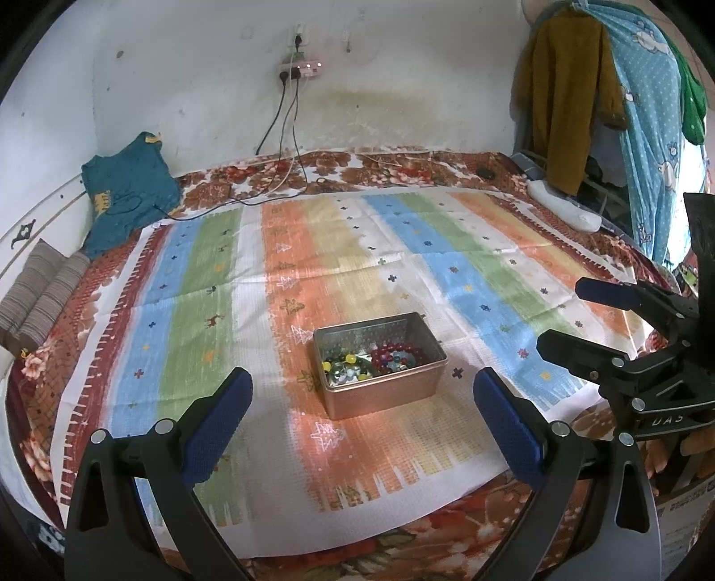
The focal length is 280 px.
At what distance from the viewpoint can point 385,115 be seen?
102.4cm

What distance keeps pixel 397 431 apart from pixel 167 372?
12.90 inches

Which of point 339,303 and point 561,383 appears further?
point 339,303

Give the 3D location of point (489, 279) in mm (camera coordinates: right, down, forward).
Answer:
(268, -31, 537)

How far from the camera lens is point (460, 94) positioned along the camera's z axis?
1003 mm

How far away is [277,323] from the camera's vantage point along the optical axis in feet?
1.35

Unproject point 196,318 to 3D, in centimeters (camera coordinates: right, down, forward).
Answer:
(-28.2, 4.1, 40.6)

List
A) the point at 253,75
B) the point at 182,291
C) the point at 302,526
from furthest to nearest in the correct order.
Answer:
the point at 253,75, the point at 182,291, the point at 302,526

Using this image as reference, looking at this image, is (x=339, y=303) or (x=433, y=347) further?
(x=339, y=303)

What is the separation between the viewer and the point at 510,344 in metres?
0.40

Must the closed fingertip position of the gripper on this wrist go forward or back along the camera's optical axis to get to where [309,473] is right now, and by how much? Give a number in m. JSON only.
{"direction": "forward", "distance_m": 0.105}

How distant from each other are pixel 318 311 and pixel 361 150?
3.004ft

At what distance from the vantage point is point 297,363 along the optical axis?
1.168 ft

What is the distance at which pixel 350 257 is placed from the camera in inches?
22.20

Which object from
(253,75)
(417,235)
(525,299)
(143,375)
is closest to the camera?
(143,375)

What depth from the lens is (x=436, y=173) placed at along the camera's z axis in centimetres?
104.5

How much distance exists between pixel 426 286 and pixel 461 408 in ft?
0.83

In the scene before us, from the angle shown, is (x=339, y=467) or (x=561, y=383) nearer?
(x=339, y=467)

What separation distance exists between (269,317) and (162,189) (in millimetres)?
787

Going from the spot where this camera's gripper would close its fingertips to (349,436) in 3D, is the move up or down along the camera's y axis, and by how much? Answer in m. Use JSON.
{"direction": "down", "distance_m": 0.125}

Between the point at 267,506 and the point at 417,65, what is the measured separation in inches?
56.58

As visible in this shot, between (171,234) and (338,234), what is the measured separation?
0.49m

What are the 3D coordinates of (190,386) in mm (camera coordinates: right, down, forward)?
(-233, 124, 304)

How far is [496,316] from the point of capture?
0.45m

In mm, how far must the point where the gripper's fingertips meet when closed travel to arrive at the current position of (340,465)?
187

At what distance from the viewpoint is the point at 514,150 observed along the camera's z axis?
1.25 metres

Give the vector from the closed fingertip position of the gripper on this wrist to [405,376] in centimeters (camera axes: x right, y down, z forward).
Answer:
(4.6, 5.2, 15.2)
